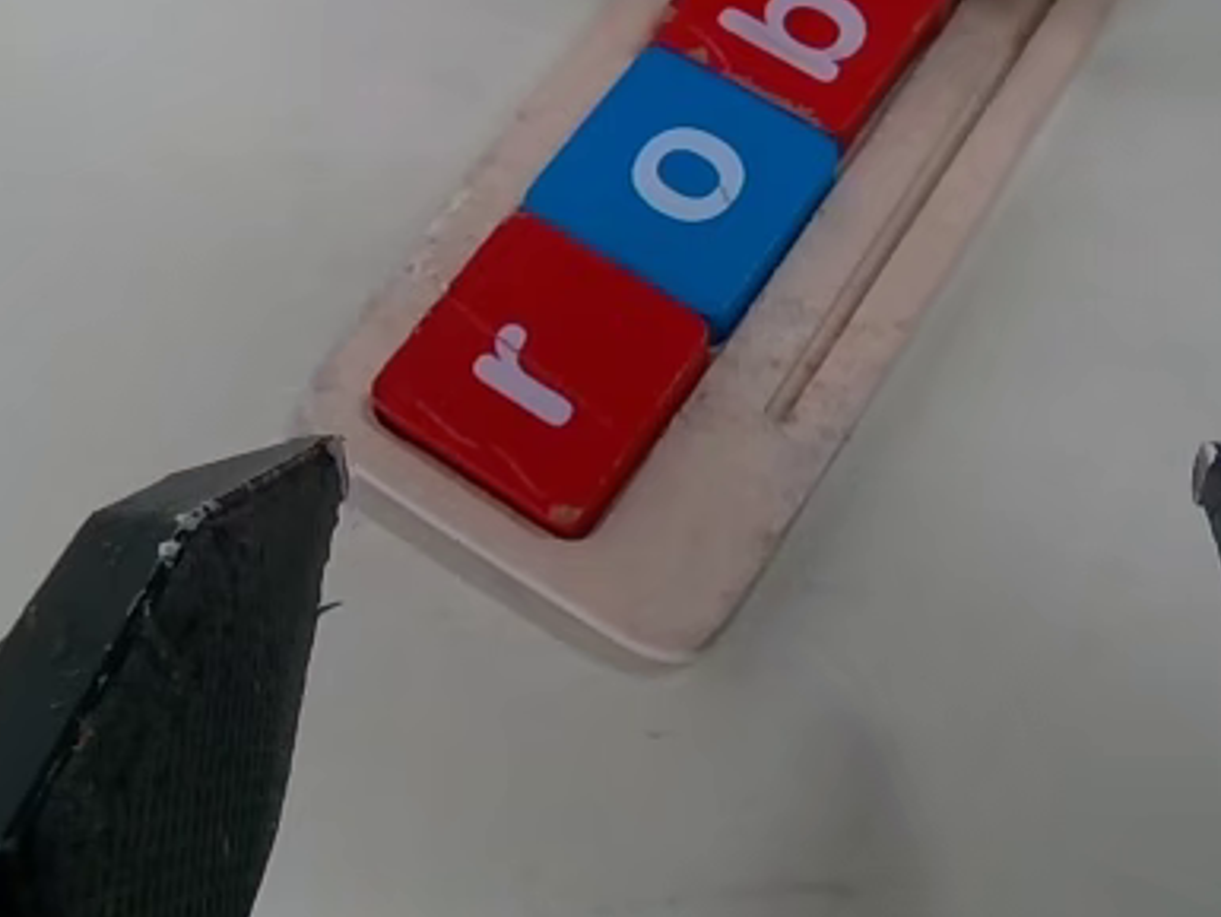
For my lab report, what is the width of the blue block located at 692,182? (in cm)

Close to 3.2 centimetres.

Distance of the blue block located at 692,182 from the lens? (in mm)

Around 161 millimetres.

